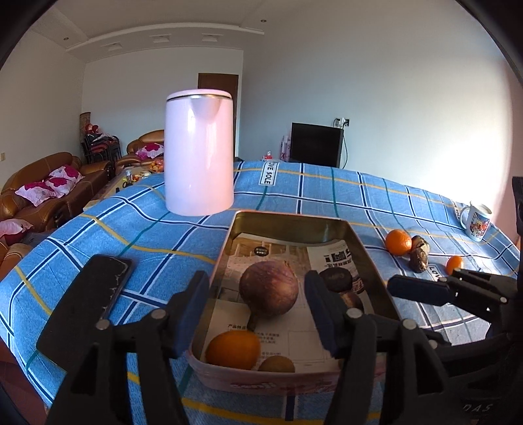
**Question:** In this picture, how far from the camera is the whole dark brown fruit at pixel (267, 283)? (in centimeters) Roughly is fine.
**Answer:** 15 centimeters

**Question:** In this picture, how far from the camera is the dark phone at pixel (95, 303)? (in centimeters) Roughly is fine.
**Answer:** 14 centimeters

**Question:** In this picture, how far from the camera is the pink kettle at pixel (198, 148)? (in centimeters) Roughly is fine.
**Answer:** 30 centimeters

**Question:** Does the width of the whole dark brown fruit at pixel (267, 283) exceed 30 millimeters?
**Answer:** yes

